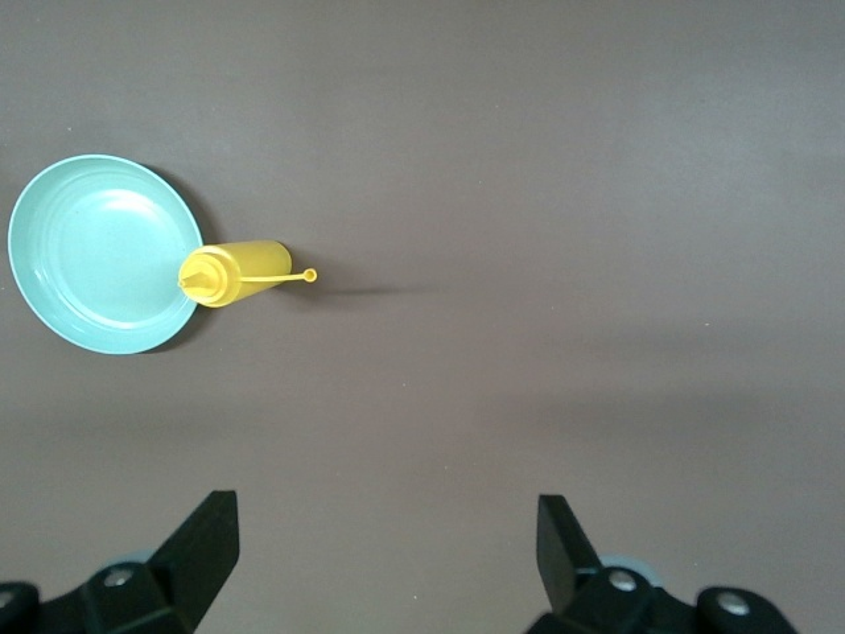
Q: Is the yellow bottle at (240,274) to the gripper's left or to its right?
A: Easy: left.
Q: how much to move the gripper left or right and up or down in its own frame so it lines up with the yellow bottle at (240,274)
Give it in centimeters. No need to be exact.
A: The gripper should go 13 centimeters to the left and 7 centimeters up.
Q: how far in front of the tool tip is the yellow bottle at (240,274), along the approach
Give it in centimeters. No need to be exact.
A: Estimated 24 centimeters.
